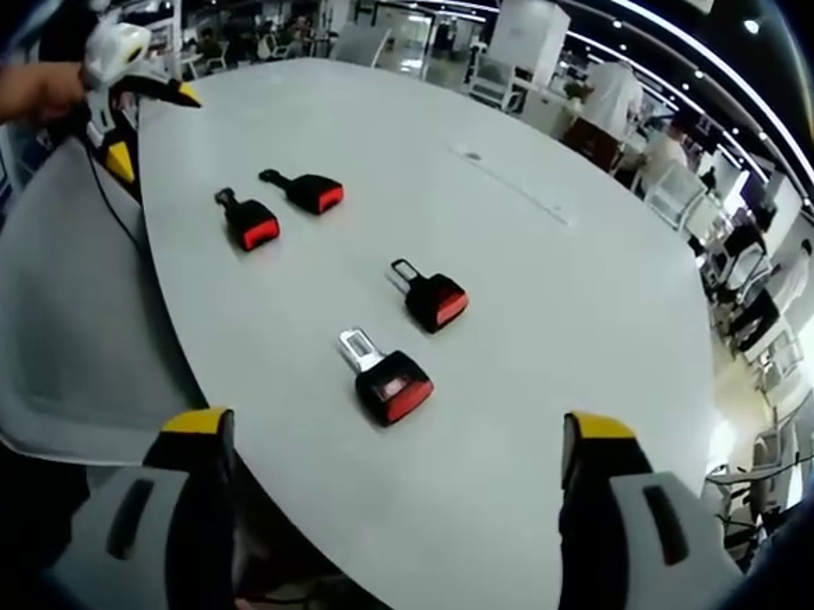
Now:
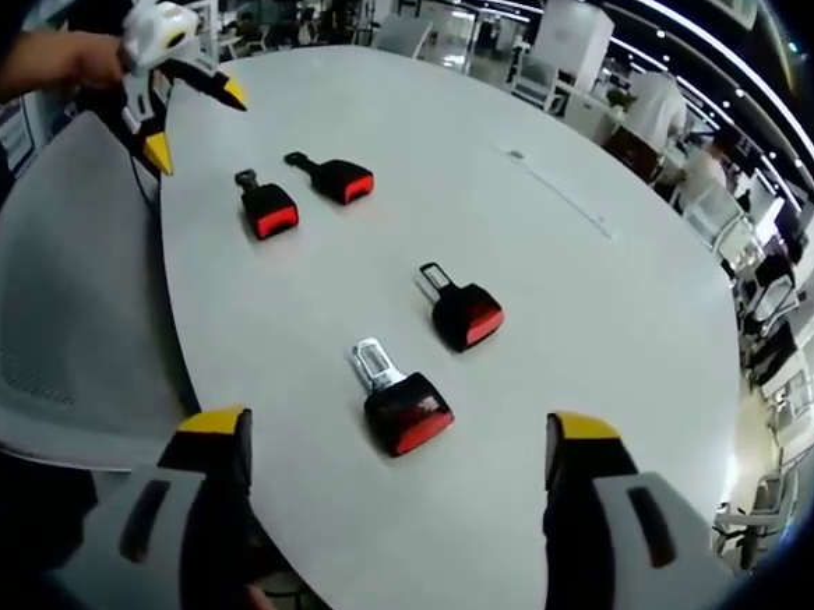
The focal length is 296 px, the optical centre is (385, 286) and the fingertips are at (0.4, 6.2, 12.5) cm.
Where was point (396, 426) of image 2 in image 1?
[385, 398]
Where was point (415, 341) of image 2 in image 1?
[392, 326]
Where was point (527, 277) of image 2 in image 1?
[488, 265]
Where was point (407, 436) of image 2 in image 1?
[395, 406]
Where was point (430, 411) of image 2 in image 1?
[413, 382]
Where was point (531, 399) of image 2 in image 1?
[502, 369]
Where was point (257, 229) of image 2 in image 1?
[243, 242]
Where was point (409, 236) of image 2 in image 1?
[378, 237]
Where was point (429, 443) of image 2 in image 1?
[415, 411]
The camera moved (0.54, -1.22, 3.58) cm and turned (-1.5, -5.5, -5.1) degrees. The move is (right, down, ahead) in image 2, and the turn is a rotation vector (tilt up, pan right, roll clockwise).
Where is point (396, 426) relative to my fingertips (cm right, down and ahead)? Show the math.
Same point in image 1: (385, 398)
Lens distortion: too large to triangulate
Depth by eye: about 17.3 cm
Right of the camera: about 0.7 cm
Down from the camera: about 8.9 cm
Offset = (right, down, depth) - fingertips = (0.7, 8.9, 17.3) - (0.4, 6.2, 12.5) = (0.3, 2.7, 4.8) cm
Between the fingers? no
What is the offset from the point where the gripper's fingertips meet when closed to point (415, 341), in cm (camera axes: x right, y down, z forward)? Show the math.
Same point in image 1: (392, 326)
Lens distortion: small
Without the rotation = (392, 326) rotated by (1.5, 5.5, 5.1) degrees = (417, 320)
Shift in y = 320 - 341 = -21 px
Pixels from centre = 320 - 286 = 34 px
Depth = (focal length * move down - pixels from centre * move ahead) / shift = (296 * (-1.22) - 34 * 3.58) / (-21) = (-361.12 - 121.72) / (-21) = -482.84 / (-21) = 23.0 cm
Right of the camera = (x - centre x) * depth / focal length = (415 - 385) * 23.0 / 296 = 2.3 cm
Down from the camera = (y - centre y) * depth / focal length = (341 - 286) * 23.0 / 296 = 4.3 cm
Offset = (right, down, depth) - fingertips = (2.3, 4.3, 23.0) - (0.4, 6.2, 12.5) = (1.9, -1.9, 10.5) cm
Between the fingers? no
